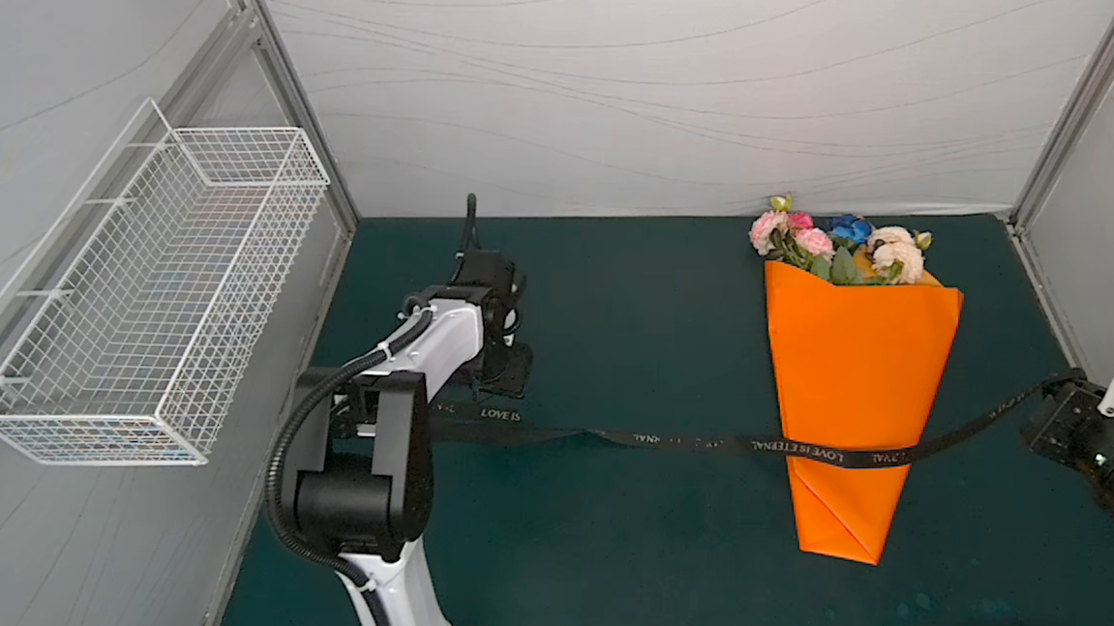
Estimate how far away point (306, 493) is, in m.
0.511
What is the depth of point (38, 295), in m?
0.618
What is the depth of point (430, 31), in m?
1.001
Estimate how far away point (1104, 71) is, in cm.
102.8
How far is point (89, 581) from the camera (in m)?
0.692
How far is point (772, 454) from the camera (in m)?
0.935
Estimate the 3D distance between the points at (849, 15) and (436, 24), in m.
0.574
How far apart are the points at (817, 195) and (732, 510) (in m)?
0.586
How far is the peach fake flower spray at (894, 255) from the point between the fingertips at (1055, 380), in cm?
47.7
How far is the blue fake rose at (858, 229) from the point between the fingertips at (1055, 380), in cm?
53.8
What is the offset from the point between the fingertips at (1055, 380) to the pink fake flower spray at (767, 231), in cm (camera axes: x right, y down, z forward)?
-19.6, -17.7, 50.4
